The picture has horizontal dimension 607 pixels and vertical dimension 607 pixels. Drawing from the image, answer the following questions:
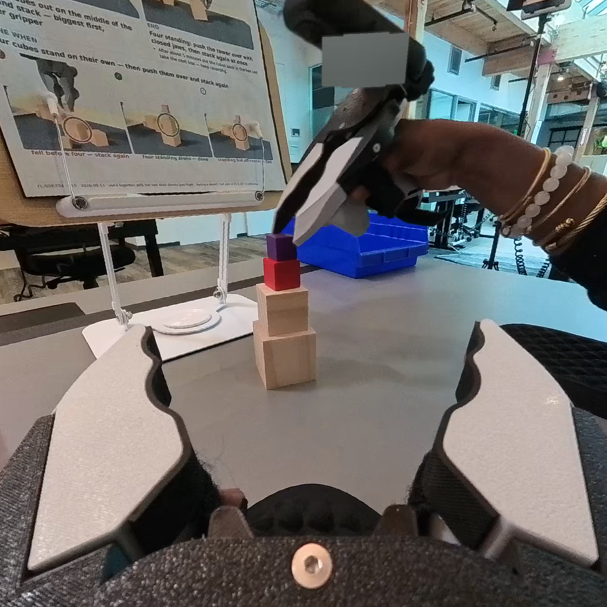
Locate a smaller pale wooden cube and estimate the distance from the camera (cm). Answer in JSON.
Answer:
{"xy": [282, 309], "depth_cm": 29.5}

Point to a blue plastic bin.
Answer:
(363, 245)

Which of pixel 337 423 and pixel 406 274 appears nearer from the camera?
pixel 337 423

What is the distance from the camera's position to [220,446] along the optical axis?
23.9cm

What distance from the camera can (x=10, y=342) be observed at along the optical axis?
420 mm

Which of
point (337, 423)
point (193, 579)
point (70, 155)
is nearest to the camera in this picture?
point (193, 579)

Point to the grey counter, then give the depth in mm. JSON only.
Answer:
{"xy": [410, 323], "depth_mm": 451}

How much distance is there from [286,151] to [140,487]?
1.564ft

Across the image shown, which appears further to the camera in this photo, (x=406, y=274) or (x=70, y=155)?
(x=406, y=274)

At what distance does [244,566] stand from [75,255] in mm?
2360

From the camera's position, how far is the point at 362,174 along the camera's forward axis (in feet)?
0.881

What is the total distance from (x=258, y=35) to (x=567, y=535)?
1.789ft

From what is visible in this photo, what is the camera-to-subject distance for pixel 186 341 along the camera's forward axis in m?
0.401

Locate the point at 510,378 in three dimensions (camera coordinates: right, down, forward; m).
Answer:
(0.056, 0.021, 0.087)

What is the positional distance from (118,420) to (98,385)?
1.7 centimetres

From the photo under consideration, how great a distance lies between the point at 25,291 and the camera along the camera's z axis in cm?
283.7

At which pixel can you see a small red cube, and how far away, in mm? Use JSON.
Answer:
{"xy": [281, 274], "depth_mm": 295}

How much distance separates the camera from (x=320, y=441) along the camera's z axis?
24.2cm

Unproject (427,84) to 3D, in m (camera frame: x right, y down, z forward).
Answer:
(0.103, -0.178, 0.291)

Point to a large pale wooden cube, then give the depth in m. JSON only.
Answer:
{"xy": [286, 359], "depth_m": 0.303}

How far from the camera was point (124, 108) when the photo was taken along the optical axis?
0.351m

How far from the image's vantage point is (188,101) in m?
0.391
